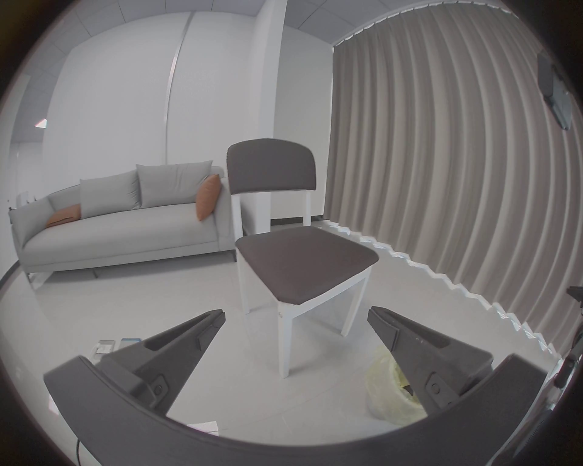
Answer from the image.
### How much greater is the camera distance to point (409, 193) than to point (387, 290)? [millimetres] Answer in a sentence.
Depth-wise, point (409, 193) exceeds point (387, 290) by 421 millimetres.

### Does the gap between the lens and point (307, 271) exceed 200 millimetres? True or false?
true

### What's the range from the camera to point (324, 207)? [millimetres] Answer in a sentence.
The camera sees point (324, 207) at a depth of 2234 millimetres.

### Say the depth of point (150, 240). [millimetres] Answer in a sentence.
In this image, the depth of point (150, 240) is roughly 835 millimetres.

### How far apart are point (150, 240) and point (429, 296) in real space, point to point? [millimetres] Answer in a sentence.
The distance of point (150, 240) from point (429, 296) is about 1883 millimetres.

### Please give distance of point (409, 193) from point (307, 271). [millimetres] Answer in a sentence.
In the real scene, point (409, 193) and point (307, 271) are separated by 1547 millimetres, point to point.

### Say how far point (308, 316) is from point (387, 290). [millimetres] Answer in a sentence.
The distance of point (308, 316) from point (387, 290) is about 553 millimetres.

